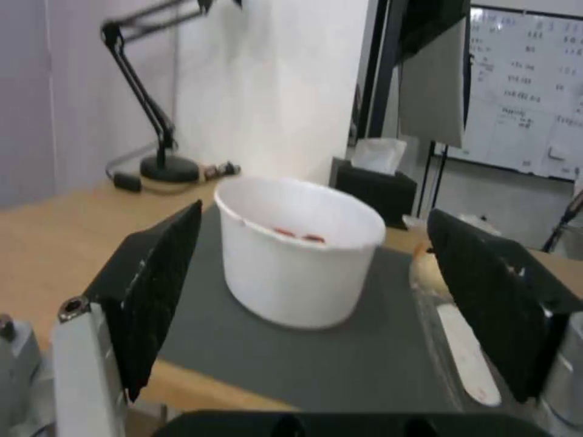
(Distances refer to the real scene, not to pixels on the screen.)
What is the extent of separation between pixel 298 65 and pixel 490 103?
2691 millimetres

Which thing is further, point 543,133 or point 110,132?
point 543,133

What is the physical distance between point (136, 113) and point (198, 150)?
0.687ft

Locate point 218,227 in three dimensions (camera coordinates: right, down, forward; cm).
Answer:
(-12.8, 1.0, 53.5)

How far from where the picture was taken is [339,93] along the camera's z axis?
843 millimetres

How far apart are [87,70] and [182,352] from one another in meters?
0.957

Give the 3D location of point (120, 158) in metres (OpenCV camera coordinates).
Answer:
(-0.560, -0.155, 0.975)

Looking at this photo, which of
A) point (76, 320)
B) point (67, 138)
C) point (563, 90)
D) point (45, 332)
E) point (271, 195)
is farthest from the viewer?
point (563, 90)

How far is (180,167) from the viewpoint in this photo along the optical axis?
2.488 feet

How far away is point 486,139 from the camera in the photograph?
280.5cm

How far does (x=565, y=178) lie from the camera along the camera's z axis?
2.767m

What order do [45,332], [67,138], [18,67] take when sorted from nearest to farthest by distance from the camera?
[45,332] → [18,67] → [67,138]

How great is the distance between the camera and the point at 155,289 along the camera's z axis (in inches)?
3.48

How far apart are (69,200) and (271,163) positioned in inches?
20.73

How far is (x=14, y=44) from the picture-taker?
0.820 m

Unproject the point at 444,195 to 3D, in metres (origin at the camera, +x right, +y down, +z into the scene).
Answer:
(1.625, -0.202, 3.111)

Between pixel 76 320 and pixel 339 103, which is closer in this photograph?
pixel 76 320

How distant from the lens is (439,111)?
182.5 cm

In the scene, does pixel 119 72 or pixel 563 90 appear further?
pixel 563 90

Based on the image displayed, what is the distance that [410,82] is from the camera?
6.498 feet

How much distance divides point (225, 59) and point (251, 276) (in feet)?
2.299

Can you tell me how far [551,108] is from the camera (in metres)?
2.670

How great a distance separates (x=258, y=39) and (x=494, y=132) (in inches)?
110.63
